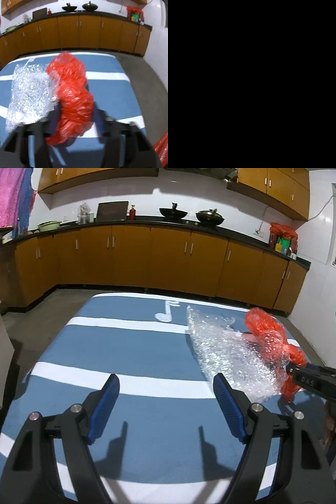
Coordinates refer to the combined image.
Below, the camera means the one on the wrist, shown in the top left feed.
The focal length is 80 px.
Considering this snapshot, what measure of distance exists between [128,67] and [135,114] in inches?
47.72

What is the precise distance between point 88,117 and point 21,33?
74.37 inches

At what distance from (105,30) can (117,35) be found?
241 mm

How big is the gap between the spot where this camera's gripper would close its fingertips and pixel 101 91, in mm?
66

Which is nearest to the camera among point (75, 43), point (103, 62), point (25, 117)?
point (25, 117)

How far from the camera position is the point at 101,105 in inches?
5.67

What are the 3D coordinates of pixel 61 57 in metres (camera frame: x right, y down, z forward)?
(-0.047, -0.056, 0.155)

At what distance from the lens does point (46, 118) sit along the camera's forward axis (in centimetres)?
7.1

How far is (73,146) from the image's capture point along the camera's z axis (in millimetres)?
93

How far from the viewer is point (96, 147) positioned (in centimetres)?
9.3

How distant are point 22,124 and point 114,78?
0.208 m

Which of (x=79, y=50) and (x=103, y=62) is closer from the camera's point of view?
(x=103, y=62)

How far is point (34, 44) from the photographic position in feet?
4.104

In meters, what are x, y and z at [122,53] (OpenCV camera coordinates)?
(0.822, -0.620, 1.442)

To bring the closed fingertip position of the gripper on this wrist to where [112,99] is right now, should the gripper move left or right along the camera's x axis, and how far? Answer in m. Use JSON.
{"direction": "right", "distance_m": 0.068}

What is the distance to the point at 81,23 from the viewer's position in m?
1.047

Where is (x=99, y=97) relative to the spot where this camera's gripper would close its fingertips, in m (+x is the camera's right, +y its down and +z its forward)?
(0.041, -0.010, 0.029)

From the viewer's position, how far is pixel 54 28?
1075mm

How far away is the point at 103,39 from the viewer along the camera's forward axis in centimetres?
126.1

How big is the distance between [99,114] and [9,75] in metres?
0.327

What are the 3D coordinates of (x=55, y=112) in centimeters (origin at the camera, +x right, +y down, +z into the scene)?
(-3.1, 3.2, 8.1)

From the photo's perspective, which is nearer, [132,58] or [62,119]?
[62,119]

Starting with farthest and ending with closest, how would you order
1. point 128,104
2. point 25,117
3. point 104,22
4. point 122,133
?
point 104,22, point 128,104, point 25,117, point 122,133

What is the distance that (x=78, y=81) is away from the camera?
4.66 inches

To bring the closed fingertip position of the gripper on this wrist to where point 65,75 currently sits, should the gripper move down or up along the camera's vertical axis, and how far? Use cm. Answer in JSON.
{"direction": "up", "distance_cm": 5.0}

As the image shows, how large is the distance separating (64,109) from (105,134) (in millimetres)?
56
